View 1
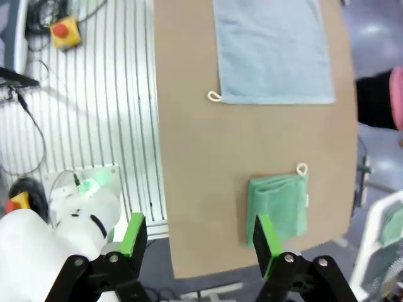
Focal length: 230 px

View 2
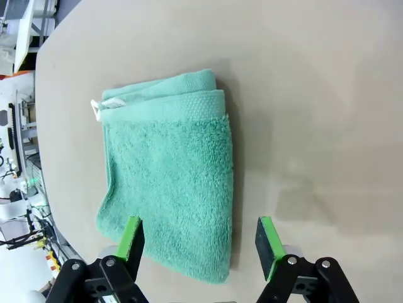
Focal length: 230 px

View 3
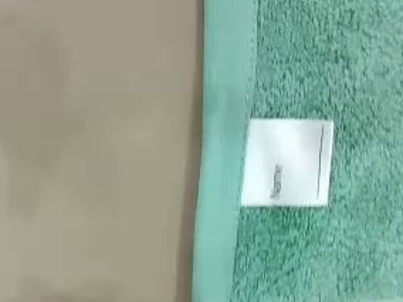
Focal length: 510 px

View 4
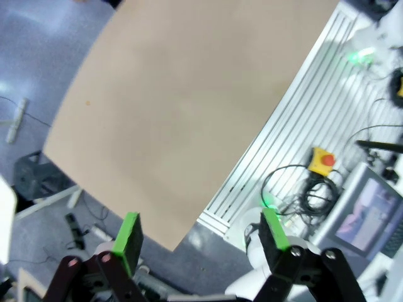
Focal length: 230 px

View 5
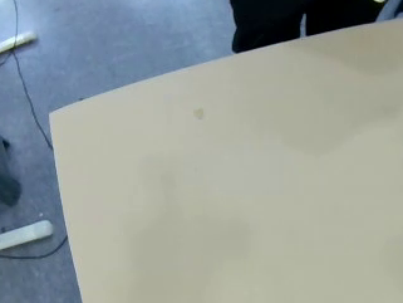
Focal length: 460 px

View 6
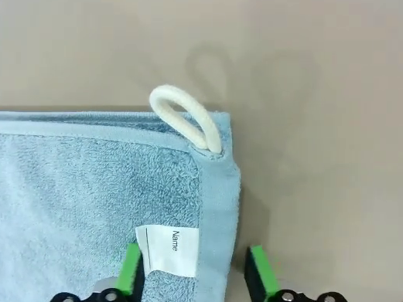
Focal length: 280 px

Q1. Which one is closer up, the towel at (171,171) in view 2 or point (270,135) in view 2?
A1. point (270,135) in view 2

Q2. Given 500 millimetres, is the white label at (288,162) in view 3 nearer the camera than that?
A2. yes

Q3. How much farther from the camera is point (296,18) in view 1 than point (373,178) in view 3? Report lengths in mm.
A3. 319

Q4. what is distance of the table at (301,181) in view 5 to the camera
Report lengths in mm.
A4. 699

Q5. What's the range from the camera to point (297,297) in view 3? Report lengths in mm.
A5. 200

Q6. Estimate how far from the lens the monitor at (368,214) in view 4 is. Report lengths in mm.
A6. 689

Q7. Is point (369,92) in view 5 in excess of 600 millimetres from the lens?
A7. yes

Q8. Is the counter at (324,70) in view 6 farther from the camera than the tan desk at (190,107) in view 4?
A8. no

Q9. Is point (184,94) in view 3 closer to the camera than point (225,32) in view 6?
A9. no

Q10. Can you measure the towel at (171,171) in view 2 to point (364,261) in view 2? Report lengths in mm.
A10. 171

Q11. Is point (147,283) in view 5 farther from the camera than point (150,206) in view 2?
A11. yes

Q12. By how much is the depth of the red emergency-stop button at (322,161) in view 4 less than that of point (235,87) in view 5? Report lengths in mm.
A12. 122

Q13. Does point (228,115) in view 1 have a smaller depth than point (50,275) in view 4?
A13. yes

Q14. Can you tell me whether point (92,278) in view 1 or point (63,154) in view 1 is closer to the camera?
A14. point (92,278) in view 1

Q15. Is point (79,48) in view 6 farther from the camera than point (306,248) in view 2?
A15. no

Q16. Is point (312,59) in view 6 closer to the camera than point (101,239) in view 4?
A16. yes

